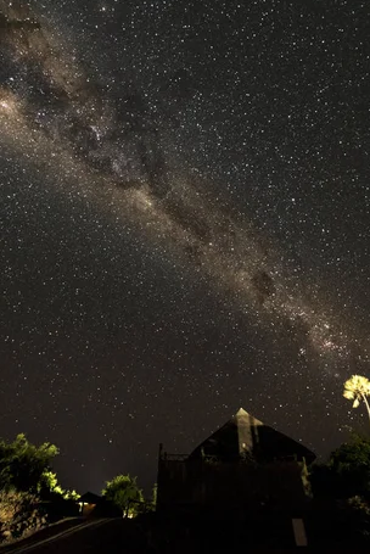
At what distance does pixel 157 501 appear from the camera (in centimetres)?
1767

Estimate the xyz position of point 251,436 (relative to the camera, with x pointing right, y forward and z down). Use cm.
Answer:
(478, 2551, 1162)

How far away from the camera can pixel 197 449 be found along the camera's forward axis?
84.2ft

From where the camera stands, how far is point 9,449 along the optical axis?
1817 cm

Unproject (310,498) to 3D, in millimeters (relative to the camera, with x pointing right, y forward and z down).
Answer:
(6306, 17686, 11186)

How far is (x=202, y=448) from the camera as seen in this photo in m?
25.3

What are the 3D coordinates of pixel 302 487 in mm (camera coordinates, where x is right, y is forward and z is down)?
(5952, 17912, 10769)

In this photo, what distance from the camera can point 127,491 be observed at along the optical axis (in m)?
37.6

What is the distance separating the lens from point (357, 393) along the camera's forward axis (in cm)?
3401

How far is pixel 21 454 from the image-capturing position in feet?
61.0

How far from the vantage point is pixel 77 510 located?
28.3 meters

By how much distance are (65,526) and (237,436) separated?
12.2 meters

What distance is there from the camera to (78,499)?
41.7 m

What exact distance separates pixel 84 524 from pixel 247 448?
11361mm
